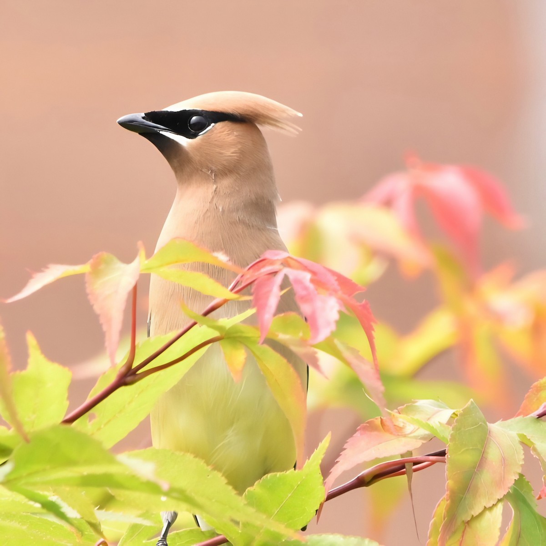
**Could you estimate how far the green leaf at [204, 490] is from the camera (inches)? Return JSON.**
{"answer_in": 8.6}

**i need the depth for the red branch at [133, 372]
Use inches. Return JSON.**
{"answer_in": 9.1}

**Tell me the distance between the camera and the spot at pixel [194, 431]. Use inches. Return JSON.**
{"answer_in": 13.6}

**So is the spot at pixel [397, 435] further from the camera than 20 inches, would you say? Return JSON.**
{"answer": false}

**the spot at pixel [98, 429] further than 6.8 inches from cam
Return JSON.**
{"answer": true}

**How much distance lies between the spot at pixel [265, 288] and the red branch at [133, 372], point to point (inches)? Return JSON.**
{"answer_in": 1.3}

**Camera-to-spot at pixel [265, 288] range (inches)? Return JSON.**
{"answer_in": 8.9}

